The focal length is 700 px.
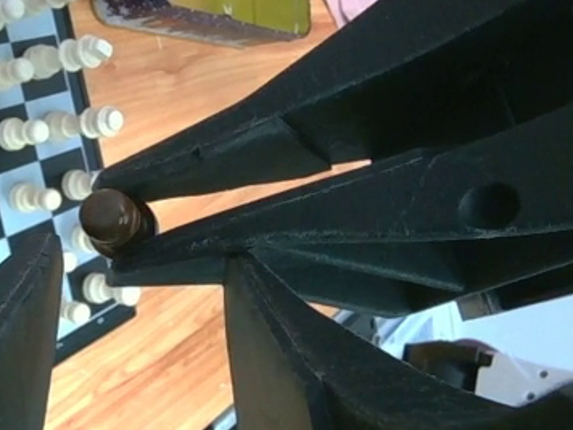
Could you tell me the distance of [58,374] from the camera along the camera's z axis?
15.09 inches

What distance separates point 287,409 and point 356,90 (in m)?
0.077

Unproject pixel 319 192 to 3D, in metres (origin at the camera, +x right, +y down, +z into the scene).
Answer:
(0.006, -0.004, 0.138)

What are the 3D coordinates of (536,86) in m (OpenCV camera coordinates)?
(0.048, -0.026, 0.147)

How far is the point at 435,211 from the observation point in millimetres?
131

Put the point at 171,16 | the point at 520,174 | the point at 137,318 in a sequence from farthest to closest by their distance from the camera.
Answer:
the point at 137,318 > the point at 171,16 > the point at 520,174

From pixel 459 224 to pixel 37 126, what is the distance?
0.799 ft

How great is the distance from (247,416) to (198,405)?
40.1 centimetres

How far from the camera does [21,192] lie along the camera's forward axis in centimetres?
33.3

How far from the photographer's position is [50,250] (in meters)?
0.127

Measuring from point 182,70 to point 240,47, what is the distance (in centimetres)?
6.9

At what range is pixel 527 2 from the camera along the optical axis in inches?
5.03

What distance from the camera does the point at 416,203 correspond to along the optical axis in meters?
0.132

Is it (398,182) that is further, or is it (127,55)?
(127,55)

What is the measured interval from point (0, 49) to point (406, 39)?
0.843 feet

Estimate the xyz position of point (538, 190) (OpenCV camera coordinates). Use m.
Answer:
(0.040, -0.004, 0.124)

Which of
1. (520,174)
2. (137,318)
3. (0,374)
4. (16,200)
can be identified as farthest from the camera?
(137,318)

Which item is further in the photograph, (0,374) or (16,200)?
(16,200)

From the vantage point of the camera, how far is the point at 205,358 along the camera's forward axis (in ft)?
1.634

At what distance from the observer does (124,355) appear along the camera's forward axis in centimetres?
42.8

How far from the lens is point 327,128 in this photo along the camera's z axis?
15.5 cm

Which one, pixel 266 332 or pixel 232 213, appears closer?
pixel 266 332

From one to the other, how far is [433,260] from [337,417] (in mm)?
103
